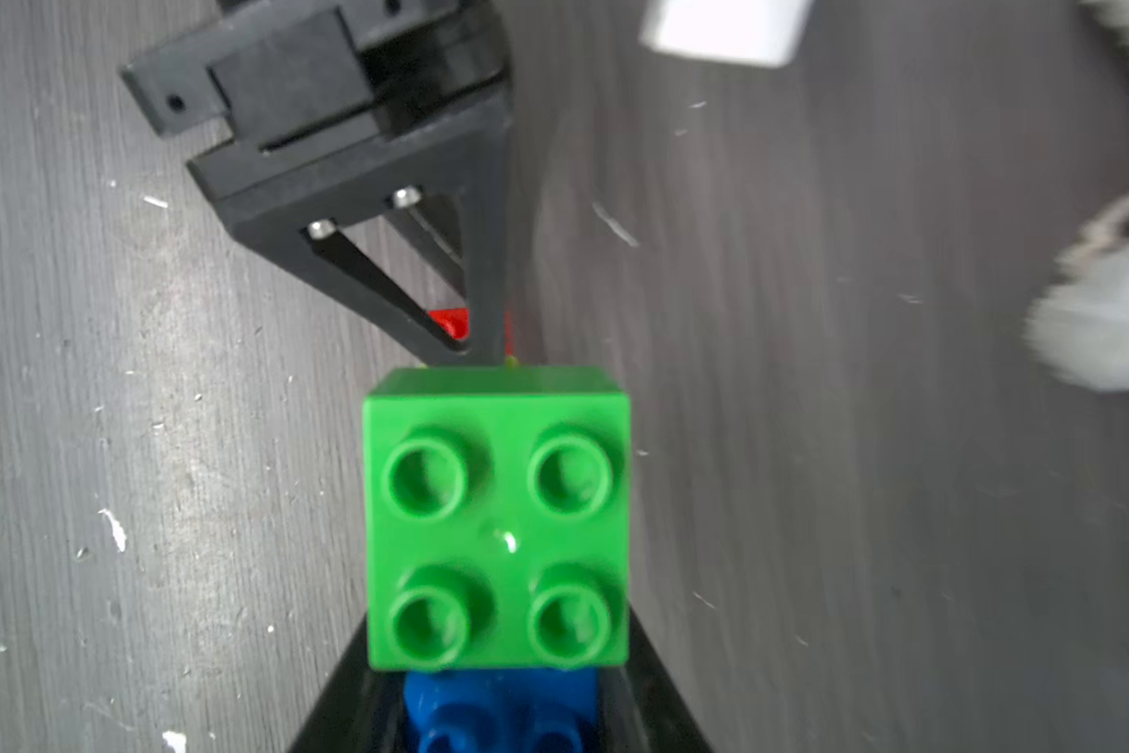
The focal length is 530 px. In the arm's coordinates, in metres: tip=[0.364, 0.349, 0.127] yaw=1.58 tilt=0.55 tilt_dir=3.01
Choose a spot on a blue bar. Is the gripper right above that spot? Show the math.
Blue bar: pixel (498, 727)
Where the gripper would land: (521, 613)
Offset right in the picture ≈ -0.004 m
Offset up in the picture ≈ -0.008 m
Picture right, in the arm's axes = (cos(yaw), sin(yaw)) = (cos(1.58), sin(1.58)) = (-0.009, 1.000)
Picture up, in the arm's axes = (-sin(yaw), cos(yaw)) = (-1.000, -0.009)
Move = offset right · picture right + offset up · picture up = -0.004 · (-0.009, 1.000) + (-0.008) · (-1.000, -0.009) = (0.008, -0.004) m
Goal = tip + move = (0.364, 0.349) + (0.008, -0.004) = (0.372, 0.345) m
Distance to move = √(0.008² + (-0.004)²) = 0.009 m
Lined up (within 0.02 m)? 0.009 < 0.02, so yes
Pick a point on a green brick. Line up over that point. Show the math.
Green brick: pixel (495, 518)
Where the gripper would land: (521, 613)
Offset right in the picture ≈ -0.006 m
Offset up in the picture ≈ 0.024 m
Picture right, in the arm's axes = (cos(yaw), sin(yaw)) = (cos(1.58), sin(1.58)) = (-0.009, 1.000)
Picture up, in the arm's axes = (-sin(yaw), cos(yaw)) = (-1.000, -0.009)
Move = offset right · picture right + offset up · picture up = -0.006 · (-0.009, 1.000) + 0.024 · (-1.000, -0.009) = (-0.024, -0.006) m
Goal = tip + move = (0.364, 0.349) + (-0.024, -0.006) = (0.340, 0.343) m
Distance to move = √((-0.024)² + (-0.006)²) = 0.025 m
Lined up before moving (within 0.02 m)? 0.025 ≥ 0.02, so no
